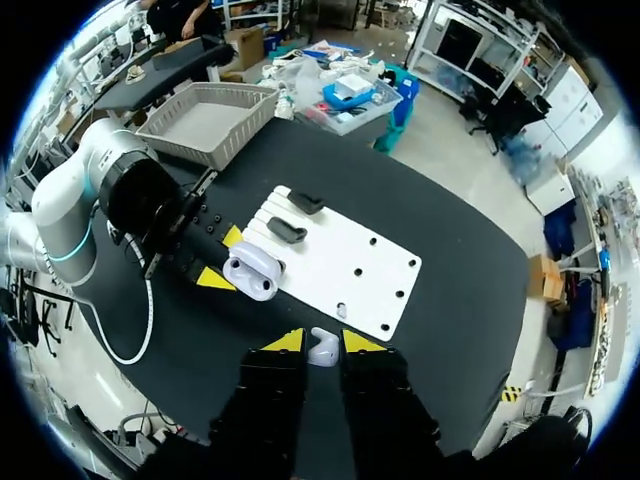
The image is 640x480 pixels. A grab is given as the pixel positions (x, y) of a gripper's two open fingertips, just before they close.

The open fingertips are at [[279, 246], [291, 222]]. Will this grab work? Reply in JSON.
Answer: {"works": true}

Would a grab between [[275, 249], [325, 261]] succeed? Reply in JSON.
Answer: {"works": false, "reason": "slips"}

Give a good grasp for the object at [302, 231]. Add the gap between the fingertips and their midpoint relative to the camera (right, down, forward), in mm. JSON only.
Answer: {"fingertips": [[278, 247], [294, 222]], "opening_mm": 49, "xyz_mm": [-61, -26, 337]}

